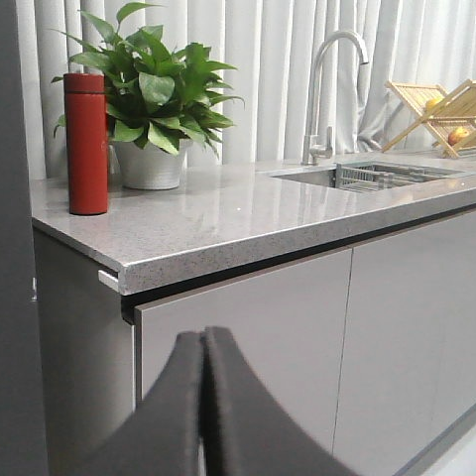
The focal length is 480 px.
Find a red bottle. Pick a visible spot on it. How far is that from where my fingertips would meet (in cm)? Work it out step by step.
Where the fingertips would meet: pixel (208, 359), depth ≈ 11.7 cm
Red bottle: pixel (87, 144), depth ≈ 85.7 cm
Ahead = object depth - fingertip depth = 85.7 - 11.7 = 74.0 cm
Right of the fingertips ≈ -20.8 cm
Down from the fingertips ≈ -17.9 cm
Total distance = sqrt(ahead^2 + right^2 + down^2) = sqrt(74.0^2 + (-20.8)^2 + (-17.9)^2) = 78.9 cm
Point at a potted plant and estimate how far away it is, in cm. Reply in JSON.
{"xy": [150, 99], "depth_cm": 101.9}
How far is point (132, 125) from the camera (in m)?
1.085
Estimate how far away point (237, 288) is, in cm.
77.9
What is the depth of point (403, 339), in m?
1.192
